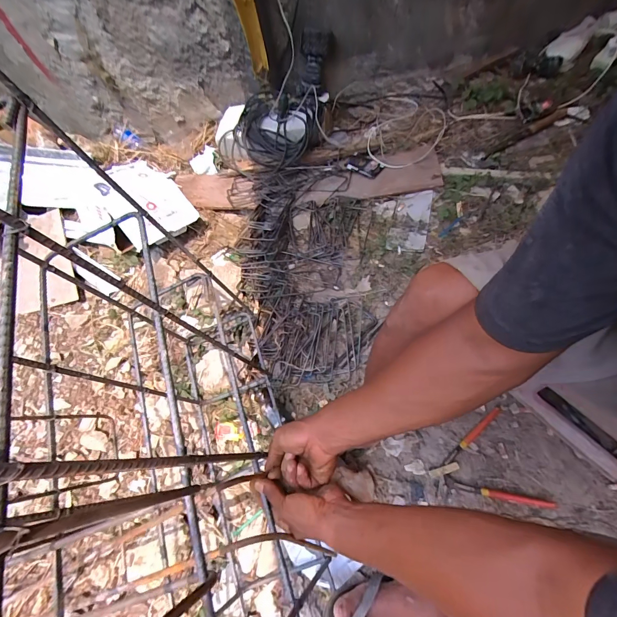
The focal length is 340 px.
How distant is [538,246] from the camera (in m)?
0.262

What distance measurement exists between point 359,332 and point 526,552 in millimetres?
624

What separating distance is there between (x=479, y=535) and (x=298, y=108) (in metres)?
1.210

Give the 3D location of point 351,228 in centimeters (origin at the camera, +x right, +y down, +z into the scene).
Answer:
(13.0, -24.0, 101.6)

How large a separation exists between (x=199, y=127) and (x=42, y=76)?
486mm

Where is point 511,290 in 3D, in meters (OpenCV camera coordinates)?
(0.171, -0.015, 0.285)

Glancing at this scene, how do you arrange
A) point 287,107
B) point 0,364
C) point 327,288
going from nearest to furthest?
point 0,364
point 327,288
point 287,107

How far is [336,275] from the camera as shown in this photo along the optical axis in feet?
3.139

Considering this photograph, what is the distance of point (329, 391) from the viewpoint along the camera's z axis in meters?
0.814

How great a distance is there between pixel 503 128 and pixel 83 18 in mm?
1299

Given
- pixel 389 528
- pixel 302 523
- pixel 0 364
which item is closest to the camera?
pixel 0 364

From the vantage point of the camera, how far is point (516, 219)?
0.911 metres

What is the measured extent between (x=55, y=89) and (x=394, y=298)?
51.26 inches

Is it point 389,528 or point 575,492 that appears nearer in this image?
point 389,528

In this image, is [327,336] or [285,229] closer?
[327,336]

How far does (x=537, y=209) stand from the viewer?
0.922m

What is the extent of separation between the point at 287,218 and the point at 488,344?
83.3 cm

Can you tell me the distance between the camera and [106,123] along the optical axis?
122.0cm

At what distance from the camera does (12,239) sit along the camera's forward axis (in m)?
0.264

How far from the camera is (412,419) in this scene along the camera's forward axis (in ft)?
1.297

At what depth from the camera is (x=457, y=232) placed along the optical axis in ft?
3.128

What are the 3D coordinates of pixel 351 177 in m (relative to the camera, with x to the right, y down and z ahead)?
(0.136, -0.416, 1.076)

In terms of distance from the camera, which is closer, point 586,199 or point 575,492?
point 586,199
